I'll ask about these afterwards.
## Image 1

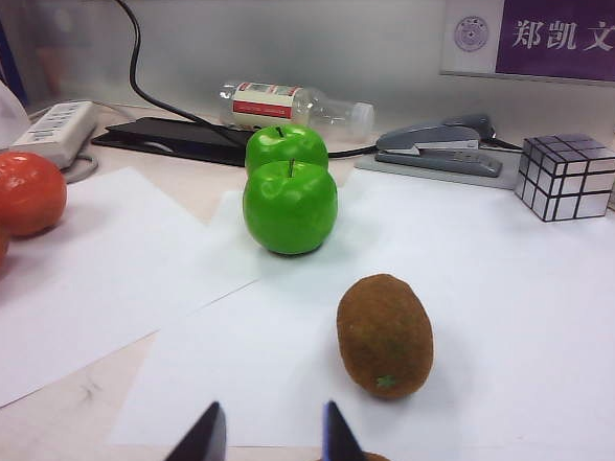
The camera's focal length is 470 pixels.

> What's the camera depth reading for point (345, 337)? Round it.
26 cm
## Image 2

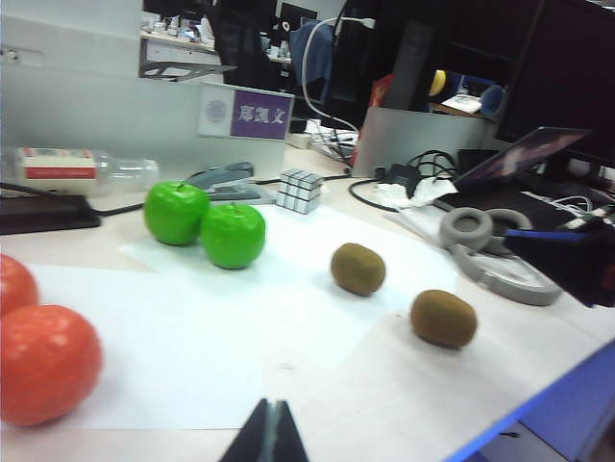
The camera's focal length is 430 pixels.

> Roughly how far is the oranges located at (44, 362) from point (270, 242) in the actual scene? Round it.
38 cm
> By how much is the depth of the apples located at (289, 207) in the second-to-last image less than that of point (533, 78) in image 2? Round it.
77 cm
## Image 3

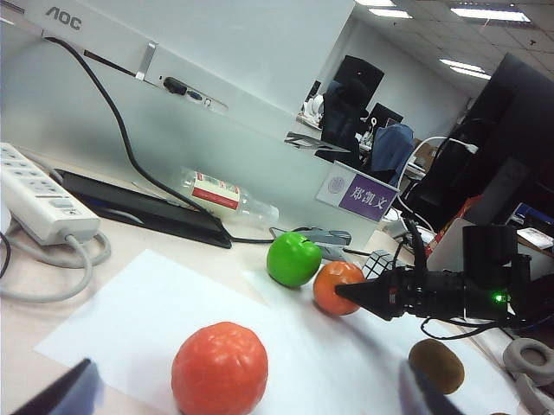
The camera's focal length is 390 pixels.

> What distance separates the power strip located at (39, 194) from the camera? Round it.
42 cm
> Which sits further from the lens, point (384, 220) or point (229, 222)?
point (384, 220)
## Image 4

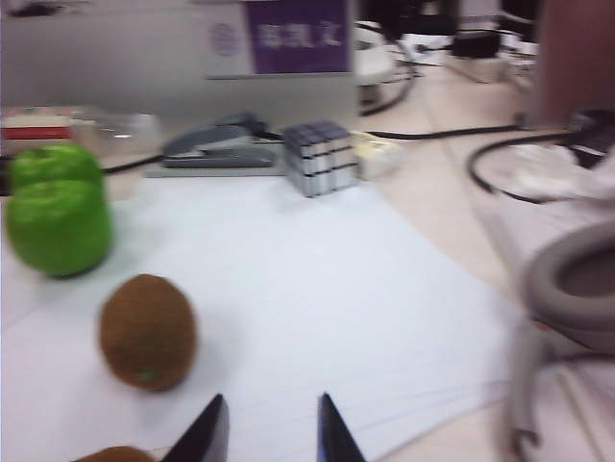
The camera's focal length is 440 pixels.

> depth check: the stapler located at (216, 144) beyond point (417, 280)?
yes
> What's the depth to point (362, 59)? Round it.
70 cm
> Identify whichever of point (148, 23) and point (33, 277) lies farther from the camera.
point (148, 23)
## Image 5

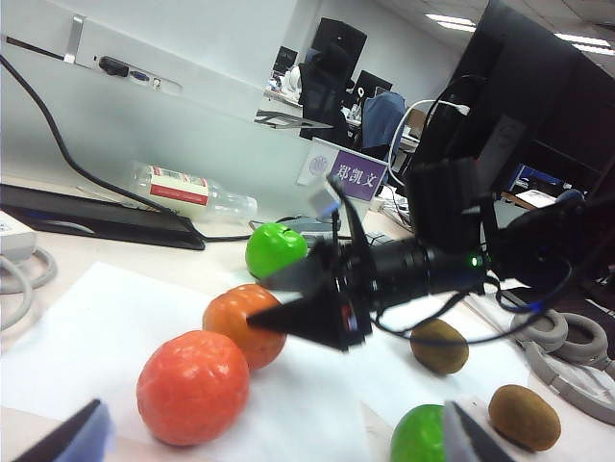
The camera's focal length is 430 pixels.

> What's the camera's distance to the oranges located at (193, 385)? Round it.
29 cm
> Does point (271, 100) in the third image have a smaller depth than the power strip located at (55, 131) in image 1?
no
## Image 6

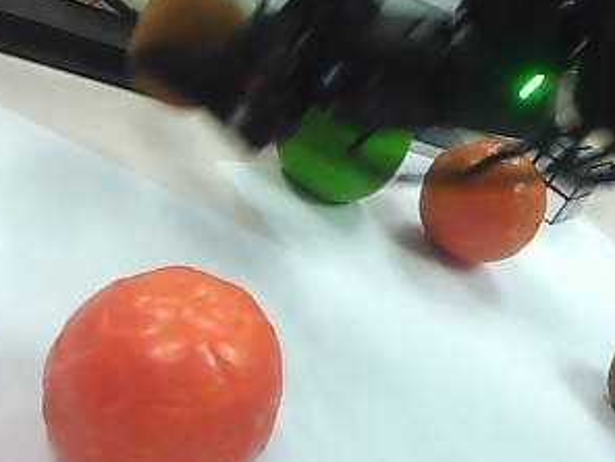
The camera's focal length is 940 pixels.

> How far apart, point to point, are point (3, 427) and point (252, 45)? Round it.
19 cm
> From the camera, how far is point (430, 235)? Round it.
59 cm
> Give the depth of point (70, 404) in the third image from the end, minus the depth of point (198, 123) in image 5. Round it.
-41 cm
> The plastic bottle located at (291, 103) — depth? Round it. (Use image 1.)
59 cm
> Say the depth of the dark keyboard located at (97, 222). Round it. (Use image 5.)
54 cm
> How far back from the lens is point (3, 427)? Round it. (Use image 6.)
32 cm
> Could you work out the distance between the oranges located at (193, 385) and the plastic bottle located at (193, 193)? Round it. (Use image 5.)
40 cm
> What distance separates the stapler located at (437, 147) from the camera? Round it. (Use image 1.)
51 cm
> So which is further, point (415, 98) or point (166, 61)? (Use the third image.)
point (415, 98)
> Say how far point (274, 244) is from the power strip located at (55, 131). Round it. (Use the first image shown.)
37 cm
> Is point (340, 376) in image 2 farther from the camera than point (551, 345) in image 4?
yes
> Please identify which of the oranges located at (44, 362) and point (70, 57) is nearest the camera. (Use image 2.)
the oranges located at (44, 362)
